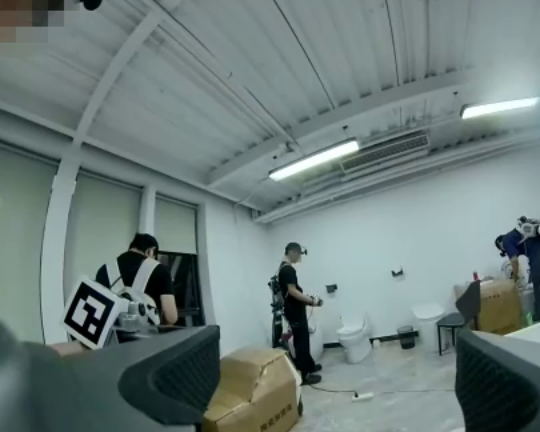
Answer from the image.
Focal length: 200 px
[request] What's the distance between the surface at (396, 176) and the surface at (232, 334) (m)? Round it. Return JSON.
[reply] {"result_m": 3.3}
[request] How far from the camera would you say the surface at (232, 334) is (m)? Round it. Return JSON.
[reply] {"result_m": 2.6}
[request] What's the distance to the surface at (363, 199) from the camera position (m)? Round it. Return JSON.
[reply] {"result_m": 3.1}
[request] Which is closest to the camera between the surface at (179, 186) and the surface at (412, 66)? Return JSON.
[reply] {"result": "surface at (412, 66)"}
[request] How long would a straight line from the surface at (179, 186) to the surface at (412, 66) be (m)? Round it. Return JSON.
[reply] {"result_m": 3.0}
